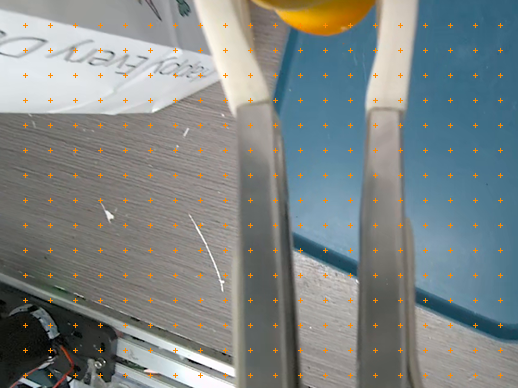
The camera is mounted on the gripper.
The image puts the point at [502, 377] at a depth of 31.8 centimeters.
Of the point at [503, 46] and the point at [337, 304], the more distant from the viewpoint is the point at [337, 304].
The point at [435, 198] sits 30.6 centimeters from the camera.
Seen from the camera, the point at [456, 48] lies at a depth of 27.9 centimeters.
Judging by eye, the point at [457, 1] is 27.3 centimeters from the camera.
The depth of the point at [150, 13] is 24.7 centimeters.
